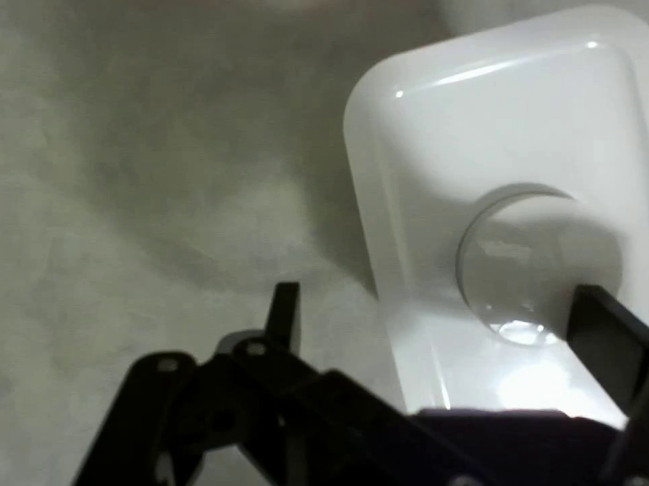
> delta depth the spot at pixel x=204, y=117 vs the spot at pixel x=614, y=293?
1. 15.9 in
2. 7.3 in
2. 7.3 in
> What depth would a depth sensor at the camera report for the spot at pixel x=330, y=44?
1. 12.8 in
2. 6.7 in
1. 12.8 in
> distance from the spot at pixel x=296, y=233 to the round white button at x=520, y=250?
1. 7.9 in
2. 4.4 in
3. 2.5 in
1. 7.9 in
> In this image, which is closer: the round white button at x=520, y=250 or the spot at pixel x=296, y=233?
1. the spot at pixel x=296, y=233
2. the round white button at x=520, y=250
2. the round white button at x=520, y=250
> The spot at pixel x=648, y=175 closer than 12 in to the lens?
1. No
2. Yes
2. Yes
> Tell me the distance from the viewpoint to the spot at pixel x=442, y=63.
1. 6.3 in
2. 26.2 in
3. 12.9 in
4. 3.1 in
1. 6.3 in
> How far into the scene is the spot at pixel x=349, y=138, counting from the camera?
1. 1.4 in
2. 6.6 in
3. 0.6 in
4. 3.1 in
2. 6.6 in
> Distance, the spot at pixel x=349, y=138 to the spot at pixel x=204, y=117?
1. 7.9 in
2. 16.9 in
1. 7.9 in
